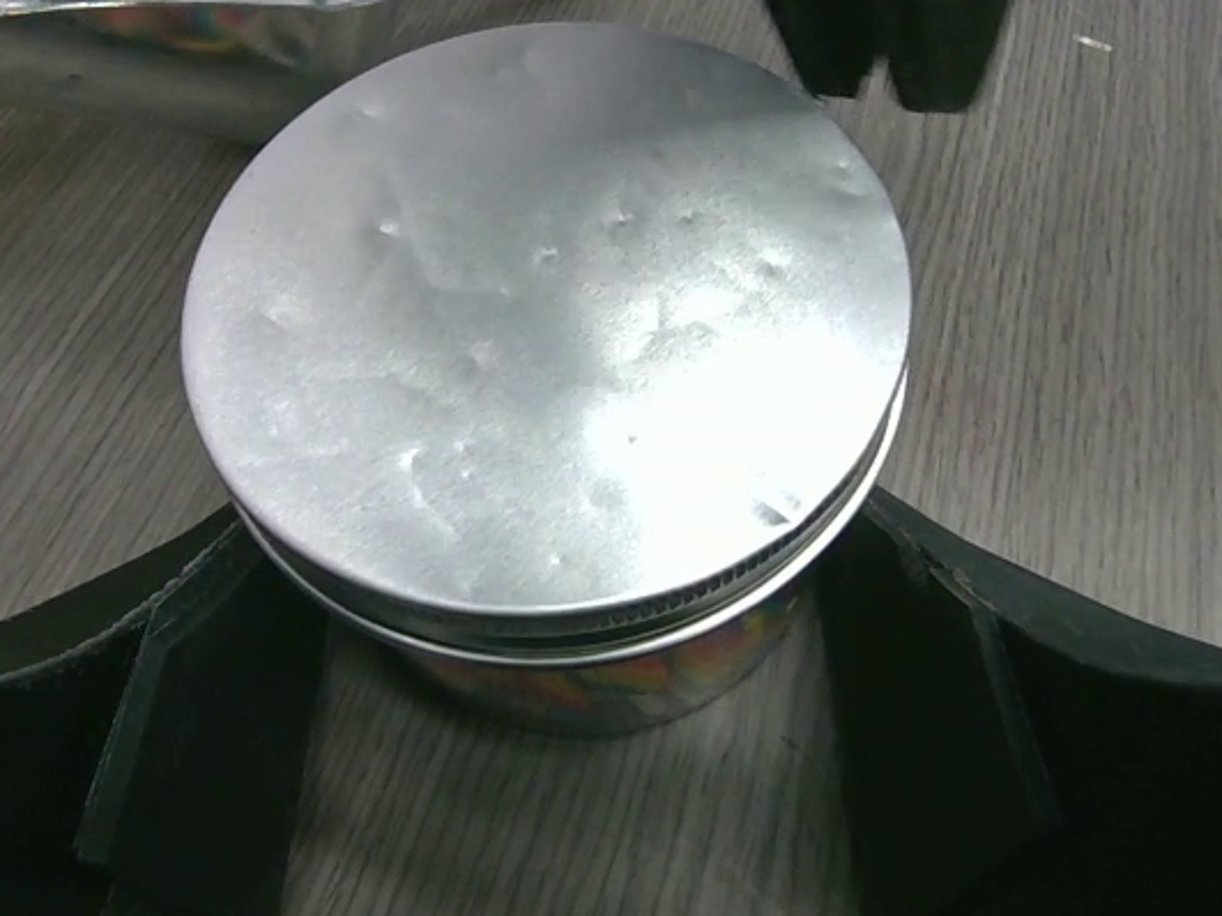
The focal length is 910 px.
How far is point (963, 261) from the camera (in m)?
0.180
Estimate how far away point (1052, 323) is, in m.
0.172
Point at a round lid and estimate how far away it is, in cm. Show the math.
Position in the image: (546, 318)
Edge pixels: (205, 440), (890, 212)
Span in the image = √((890 - 205)² + (440 - 212)²) = 722 px
True span ≈ 7.6 cm
Depth = focal length · true span / span in the image = 910 · 7.6 / 722 = 9.6 cm
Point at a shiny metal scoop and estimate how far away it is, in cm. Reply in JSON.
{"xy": [210, 19], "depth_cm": 15.5}
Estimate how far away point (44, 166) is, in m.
0.204
